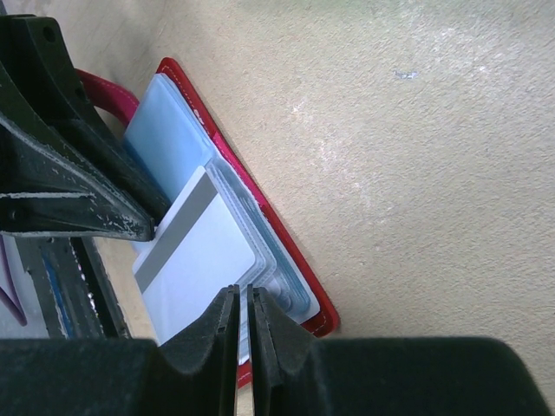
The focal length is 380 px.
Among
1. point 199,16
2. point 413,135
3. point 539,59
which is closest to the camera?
point 539,59

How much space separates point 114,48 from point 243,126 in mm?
134

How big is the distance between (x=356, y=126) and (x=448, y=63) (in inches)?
1.31

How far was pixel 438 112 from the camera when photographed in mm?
117

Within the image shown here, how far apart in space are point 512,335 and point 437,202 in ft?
0.14

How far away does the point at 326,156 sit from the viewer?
144mm

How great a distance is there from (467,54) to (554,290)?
6.8cm

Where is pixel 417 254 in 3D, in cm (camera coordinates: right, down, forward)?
(4.5, 1.5, 12.5)

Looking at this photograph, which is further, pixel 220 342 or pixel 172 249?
pixel 172 249

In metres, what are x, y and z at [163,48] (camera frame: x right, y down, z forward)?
(-0.063, -0.088, 0.204)

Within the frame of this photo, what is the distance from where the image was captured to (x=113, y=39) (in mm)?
239

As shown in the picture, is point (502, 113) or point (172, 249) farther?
point (172, 249)

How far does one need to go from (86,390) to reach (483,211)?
11.2 cm

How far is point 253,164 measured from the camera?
0.17 m

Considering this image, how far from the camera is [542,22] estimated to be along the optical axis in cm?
10.0

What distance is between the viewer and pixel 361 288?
0.14 meters

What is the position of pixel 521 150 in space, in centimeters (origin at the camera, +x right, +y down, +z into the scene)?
(6.5, -1.5, 10.5)

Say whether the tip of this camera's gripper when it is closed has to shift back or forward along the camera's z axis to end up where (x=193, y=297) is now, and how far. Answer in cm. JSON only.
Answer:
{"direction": "forward", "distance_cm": 2.8}

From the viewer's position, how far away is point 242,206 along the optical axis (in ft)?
0.52

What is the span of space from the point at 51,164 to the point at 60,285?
0.20m

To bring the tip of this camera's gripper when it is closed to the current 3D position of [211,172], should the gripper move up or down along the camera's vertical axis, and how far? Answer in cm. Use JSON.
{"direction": "up", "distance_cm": 4.4}

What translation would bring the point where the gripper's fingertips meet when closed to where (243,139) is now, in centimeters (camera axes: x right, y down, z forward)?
(-0.3, -5.9, 2.3)

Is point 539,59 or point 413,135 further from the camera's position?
point 413,135

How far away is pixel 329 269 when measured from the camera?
0.482 ft

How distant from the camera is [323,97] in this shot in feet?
0.47

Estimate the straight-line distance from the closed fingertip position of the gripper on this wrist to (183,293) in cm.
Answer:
4.9

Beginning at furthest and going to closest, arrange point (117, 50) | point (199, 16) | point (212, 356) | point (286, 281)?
point (117, 50), point (199, 16), point (286, 281), point (212, 356)
